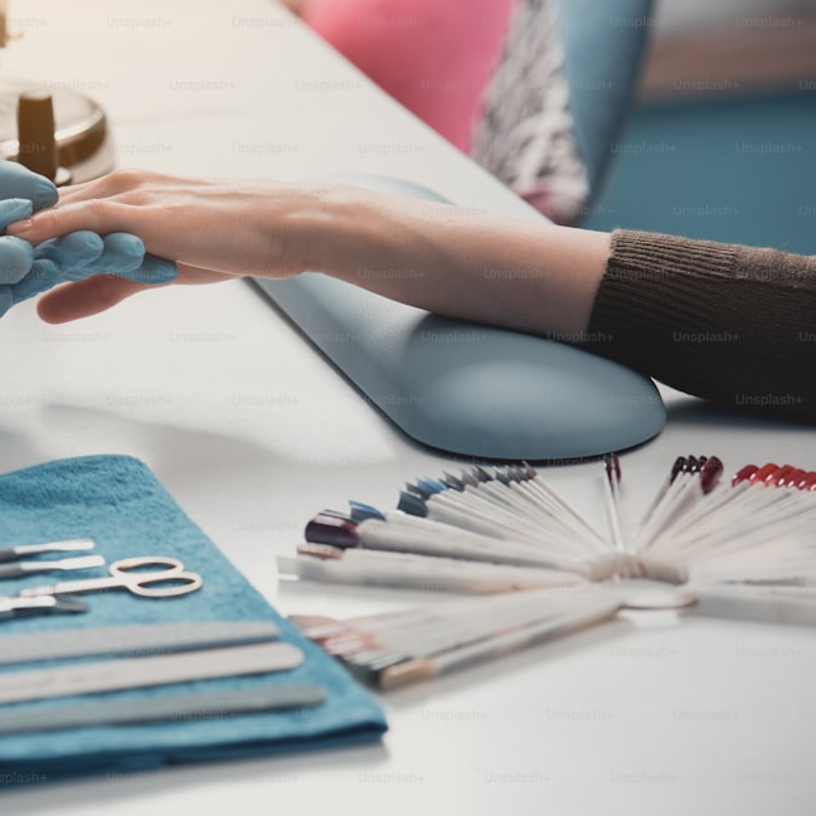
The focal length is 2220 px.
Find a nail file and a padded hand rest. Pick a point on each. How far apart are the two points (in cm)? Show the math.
Nail file: pixel (37, 647), depth ≈ 79.7 cm
Padded hand rest: pixel (470, 374), depth ≈ 100.3 cm
Difference across the image ≈ 20.7 cm
Depth difference = 100.3 − 79.7 = 20.6 cm
Straight-line distance = √(difference across the image² + depth difference²) = √(20.7² + 20.6²) = 29.2 cm
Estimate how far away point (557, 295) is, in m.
1.039
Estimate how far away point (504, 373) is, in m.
1.000
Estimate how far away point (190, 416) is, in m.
1.046
